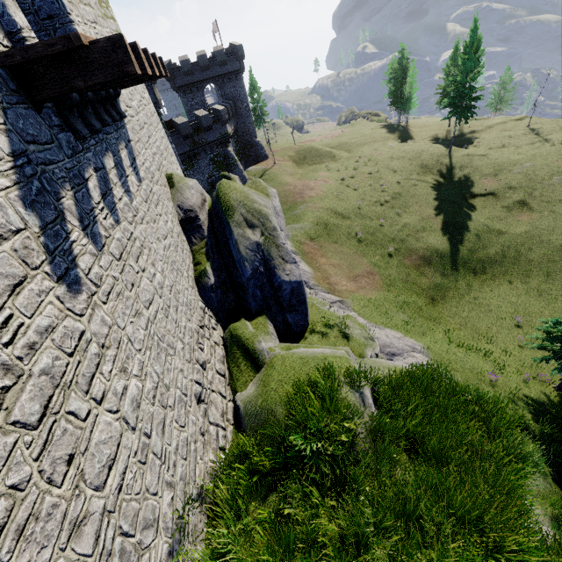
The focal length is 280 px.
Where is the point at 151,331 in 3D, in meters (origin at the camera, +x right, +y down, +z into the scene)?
(-2.84, 1.11, 6.16)

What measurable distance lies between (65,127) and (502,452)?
11.9 meters

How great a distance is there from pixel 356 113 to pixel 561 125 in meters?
48.9

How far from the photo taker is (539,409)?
14.8 meters

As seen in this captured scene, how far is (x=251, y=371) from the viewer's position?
9.55m

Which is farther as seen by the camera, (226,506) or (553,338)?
(553,338)

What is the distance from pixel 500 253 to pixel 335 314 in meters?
22.9

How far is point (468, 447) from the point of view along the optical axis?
6.51 metres

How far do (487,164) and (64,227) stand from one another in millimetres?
48073

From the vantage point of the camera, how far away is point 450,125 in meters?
53.5

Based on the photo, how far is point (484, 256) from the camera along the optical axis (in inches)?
1110

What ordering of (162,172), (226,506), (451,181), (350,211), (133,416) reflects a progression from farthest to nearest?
(451,181) → (350,211) → (162,172) → (226,506) → (133,416)

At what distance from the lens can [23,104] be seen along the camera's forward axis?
437cm

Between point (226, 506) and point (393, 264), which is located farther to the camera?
point (393, 264)

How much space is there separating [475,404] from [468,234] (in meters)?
27.1

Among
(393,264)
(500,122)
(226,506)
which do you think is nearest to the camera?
(226,506)

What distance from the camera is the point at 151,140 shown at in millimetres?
11750

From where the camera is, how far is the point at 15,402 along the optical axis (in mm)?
2783

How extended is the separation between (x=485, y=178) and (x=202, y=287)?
40534 mm

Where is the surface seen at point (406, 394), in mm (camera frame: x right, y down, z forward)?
(3458, 3143, 7766)

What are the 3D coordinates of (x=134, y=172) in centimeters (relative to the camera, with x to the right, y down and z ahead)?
(-439, -325, 843)

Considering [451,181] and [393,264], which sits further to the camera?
[451,181]

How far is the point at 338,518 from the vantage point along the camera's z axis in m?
5.06
